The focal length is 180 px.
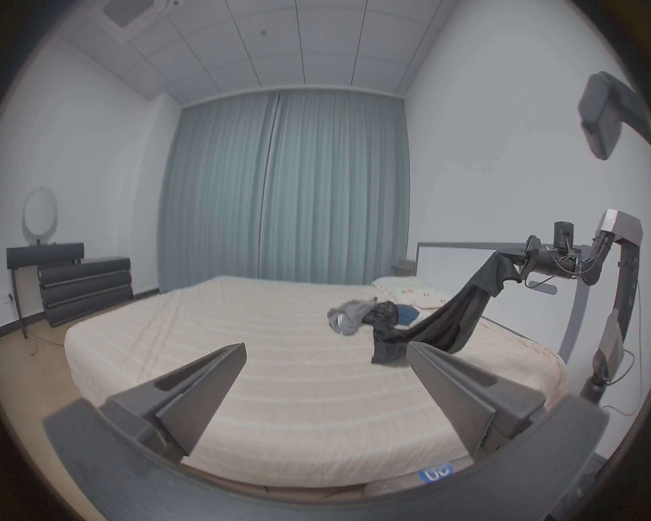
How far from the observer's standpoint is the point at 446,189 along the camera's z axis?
1.21 metres

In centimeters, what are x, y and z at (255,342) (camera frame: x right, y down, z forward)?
(-25.5, 30.6, 58.9)

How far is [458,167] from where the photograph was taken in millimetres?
1030

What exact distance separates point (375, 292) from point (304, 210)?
3.793 ft

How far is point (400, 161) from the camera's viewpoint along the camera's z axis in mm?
1868

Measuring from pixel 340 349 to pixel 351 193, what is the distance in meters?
1.70

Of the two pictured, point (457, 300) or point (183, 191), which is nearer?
point (457, 300)

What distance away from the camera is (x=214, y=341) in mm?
550

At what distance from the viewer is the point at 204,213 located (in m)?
1.90

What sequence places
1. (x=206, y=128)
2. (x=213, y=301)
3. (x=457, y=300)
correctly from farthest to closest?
(x=206, y=128)
(x=213, y=301)
(x=457, y=300)

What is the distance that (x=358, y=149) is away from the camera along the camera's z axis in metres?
1.85

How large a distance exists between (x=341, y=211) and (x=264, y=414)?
1.87 meters

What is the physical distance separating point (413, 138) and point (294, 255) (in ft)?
6.51

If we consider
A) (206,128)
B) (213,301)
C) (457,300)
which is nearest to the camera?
(457,300)

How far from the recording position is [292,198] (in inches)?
74.68

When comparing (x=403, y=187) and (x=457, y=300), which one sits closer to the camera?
(x=457, y=300)

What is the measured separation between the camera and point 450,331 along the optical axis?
40.5 centimetres

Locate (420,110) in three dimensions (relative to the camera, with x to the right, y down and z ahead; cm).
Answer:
(107.0, -166.4, 143.6)

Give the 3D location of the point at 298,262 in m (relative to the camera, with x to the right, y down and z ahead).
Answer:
(-0.290, 0.024, 1.958)

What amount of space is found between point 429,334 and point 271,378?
1.547 feet

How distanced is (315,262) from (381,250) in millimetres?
774

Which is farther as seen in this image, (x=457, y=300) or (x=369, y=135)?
(x=369, y=135)

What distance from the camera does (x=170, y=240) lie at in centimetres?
192.2
